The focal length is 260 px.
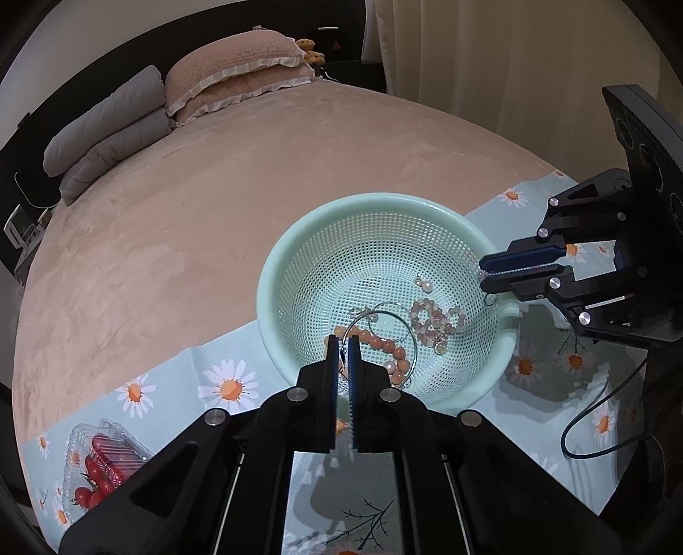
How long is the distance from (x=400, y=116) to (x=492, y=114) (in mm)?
701

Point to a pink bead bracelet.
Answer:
[431, 318]

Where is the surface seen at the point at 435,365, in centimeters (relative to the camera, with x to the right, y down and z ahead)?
(8.7, 8.1, 22.3)

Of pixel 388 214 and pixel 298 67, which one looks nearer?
pixel 388 214

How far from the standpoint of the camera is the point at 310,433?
0.067 meters

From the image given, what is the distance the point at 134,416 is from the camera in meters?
0.189

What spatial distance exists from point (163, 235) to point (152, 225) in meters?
0.061

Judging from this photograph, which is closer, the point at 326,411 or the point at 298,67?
the point at 326,411

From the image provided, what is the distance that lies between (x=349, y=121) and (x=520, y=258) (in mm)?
579

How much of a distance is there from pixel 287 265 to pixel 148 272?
0.255 m

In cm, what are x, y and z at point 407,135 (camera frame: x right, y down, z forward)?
(14.7, -31.5, 50.8)

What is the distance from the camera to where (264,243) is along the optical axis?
325 mm

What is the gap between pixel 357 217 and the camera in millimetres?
254

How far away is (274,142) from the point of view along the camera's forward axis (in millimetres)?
525

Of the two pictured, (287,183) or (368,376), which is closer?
(368,376)

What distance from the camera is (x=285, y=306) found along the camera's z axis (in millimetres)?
212

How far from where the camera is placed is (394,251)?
0.950ft

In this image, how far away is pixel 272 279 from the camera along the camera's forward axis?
0.201 m
